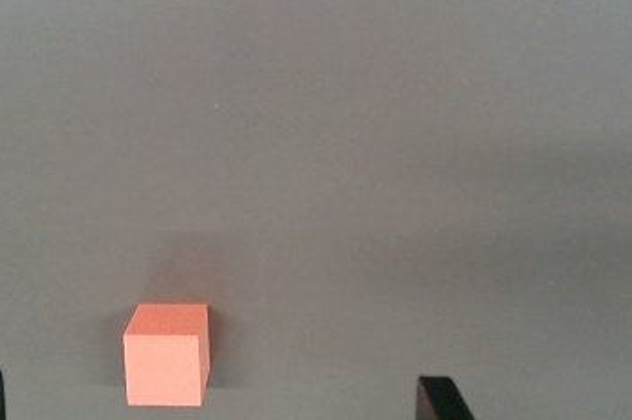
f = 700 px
The physical width of the orange block comes out to 7 cm.
The orange block sits 56 cm from the camera.
